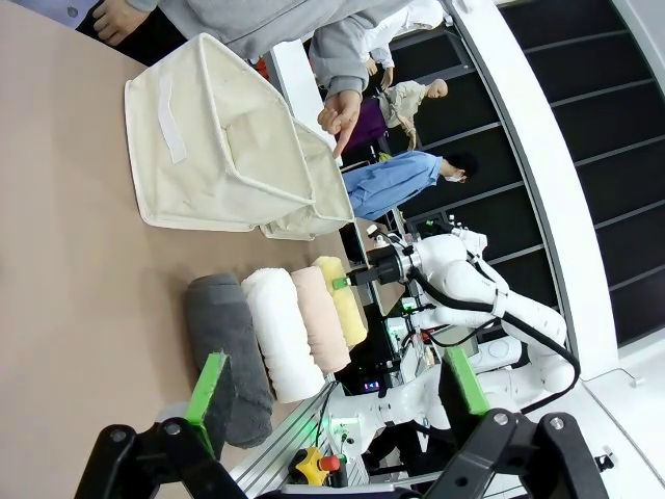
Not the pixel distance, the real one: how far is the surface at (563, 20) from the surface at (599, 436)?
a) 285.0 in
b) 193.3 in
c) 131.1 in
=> b) 193.3 in
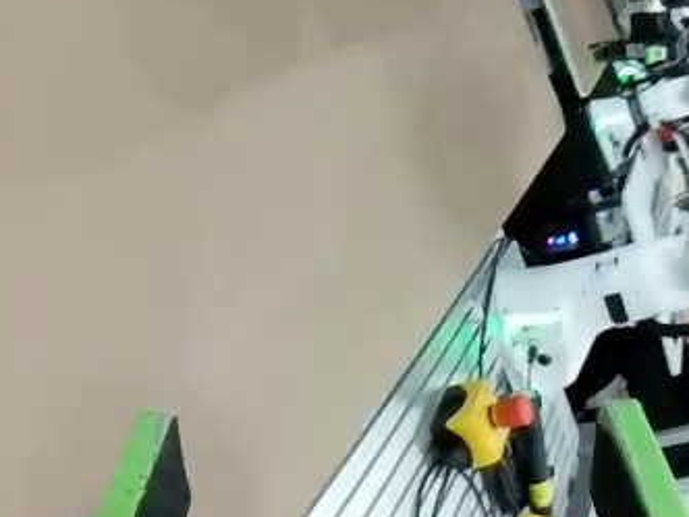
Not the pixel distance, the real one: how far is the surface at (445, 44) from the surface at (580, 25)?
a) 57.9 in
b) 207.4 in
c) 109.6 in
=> a) 57.9 in
